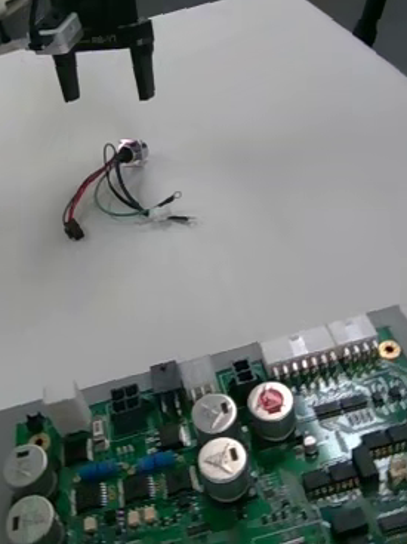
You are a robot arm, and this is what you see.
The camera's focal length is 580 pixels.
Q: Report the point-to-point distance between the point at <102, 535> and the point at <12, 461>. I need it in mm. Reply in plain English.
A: 44 mm or so.
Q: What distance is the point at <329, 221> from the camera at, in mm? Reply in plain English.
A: The depth is 562 mm.
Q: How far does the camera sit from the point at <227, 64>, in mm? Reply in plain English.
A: That's 890 mm.
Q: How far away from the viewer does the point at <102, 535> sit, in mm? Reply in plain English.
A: About 221 mm from the camera.
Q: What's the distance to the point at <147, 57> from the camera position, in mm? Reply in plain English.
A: Approximately 599 mm.
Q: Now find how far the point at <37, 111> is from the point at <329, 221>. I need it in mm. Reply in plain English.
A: My estimate is 535 mm.
